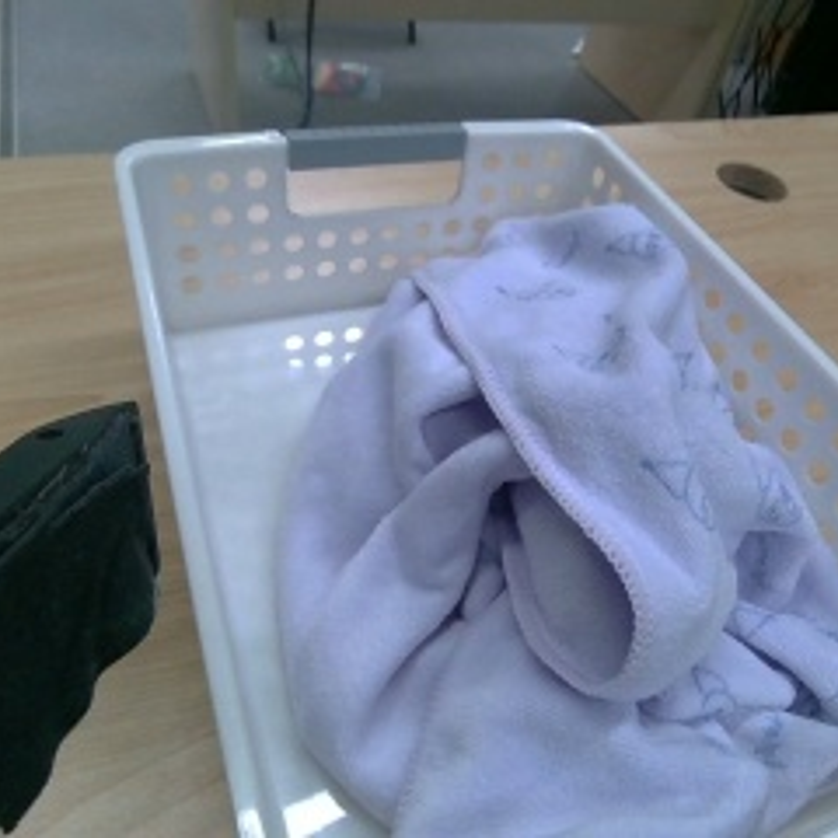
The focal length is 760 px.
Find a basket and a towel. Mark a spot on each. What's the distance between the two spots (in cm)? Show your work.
Basket: at (263, 277), depth: about 33.1 cm
Towel: at (581, 640), depth: about 19.3 cm
Offset across the image: about 16.4 cm
Depth offset = 33.1 - 19.3 = 13.8 cm
Total distance = sqrt(offset across the image^2 + depth offset^2) = sqrt(16.4^2 + 13.8^2) = 21.4 cm
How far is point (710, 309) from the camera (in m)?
0.294
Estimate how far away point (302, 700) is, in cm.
22.0
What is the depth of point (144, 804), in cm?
20.5
